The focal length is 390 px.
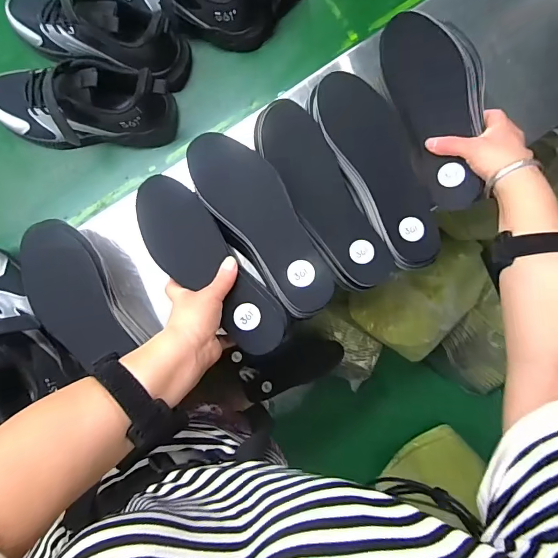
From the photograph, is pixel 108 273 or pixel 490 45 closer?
pixel 108 273

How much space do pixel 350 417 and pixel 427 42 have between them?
0.955 m

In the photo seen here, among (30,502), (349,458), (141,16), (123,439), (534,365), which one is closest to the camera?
(30,502)

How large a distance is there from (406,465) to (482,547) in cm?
106.4

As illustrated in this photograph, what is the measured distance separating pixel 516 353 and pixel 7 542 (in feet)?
1.262

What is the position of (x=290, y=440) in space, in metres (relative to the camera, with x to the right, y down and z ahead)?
(0.022, 0.411, 1.058)

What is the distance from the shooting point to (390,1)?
1.713 ft

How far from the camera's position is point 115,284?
1.520 feet

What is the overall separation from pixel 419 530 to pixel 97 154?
55.8 centimetres

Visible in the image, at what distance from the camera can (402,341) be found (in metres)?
0.929

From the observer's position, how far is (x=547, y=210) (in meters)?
0.383

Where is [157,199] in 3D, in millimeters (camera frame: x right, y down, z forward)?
(-129, -84, 390)

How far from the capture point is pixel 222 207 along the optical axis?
389 mm

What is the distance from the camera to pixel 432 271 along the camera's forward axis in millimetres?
913

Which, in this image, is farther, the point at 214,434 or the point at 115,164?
the point at 115,164

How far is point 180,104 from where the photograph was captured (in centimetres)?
50.9

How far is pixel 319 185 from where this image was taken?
1.477ft

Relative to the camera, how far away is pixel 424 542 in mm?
259

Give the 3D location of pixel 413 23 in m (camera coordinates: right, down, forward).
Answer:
(0.155, -0.300, 0.441)

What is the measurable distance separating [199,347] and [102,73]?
33.3 cm

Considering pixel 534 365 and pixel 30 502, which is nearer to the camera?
pixel 30 502

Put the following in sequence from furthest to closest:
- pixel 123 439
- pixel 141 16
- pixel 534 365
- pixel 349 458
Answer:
pixel 349 458 → pixel 141 16 → pixel 534 365 → pixel 123 439

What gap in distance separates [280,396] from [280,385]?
0.096 ft
